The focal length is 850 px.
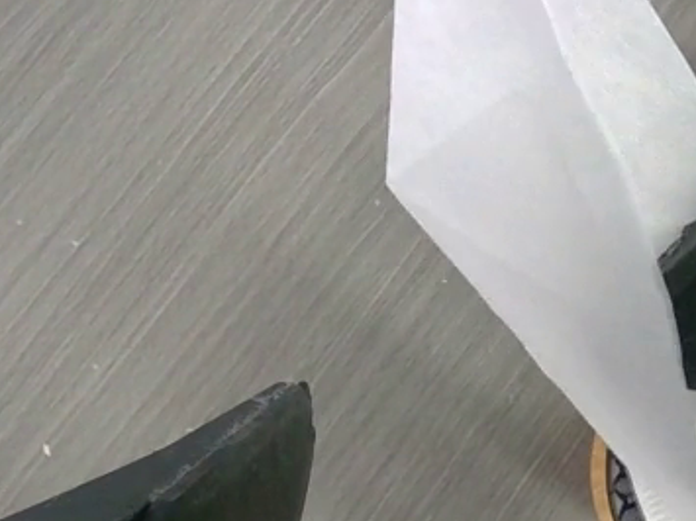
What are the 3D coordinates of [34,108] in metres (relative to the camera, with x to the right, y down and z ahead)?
(-0.173, -0.086, 0.533)

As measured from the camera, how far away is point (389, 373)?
44.7cm

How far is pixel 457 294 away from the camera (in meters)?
0.449

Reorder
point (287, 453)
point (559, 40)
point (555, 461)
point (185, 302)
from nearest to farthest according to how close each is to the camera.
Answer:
point (559, 40) < point (287, 453) < point (555, 461) < point (185, 302)

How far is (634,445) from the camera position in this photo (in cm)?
13.8

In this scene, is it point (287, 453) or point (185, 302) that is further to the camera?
point (185, 302)

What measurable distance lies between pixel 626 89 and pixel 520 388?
1.081 ft

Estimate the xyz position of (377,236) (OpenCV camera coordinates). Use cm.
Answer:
(1.8, -1.3, 46.7)

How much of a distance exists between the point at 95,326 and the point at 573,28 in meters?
0.416

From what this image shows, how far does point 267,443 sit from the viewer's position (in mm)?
129

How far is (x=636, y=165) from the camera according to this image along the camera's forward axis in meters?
0.118

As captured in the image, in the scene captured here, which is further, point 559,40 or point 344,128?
point 344,128

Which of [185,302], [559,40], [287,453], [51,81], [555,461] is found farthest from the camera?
[51,81]

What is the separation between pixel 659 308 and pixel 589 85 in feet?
0.121

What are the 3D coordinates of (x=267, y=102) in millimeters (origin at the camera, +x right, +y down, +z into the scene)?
(-42, -88, 501)

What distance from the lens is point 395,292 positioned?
45.7 centimetres

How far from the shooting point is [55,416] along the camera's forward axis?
0.483 meters

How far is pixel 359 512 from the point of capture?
43.3 centimetres

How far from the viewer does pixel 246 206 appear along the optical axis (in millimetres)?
489

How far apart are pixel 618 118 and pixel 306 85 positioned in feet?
1.293

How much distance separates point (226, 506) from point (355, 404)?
339 mm

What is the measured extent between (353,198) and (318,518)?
6.70 inches

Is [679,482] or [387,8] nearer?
[679,482]
